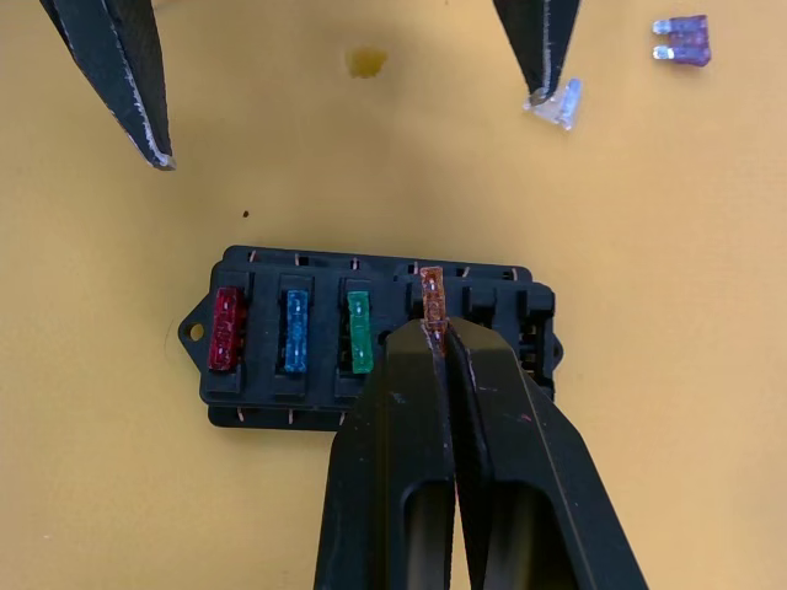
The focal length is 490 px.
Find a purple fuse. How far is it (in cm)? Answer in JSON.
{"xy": [685, 38], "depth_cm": 17.2}
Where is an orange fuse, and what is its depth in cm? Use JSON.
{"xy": [431, 291], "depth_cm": 11.3}
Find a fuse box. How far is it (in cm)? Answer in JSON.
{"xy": [327, 334], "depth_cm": 12.3}
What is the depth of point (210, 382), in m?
0.115
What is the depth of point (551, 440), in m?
0.064
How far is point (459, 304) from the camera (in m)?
0.129
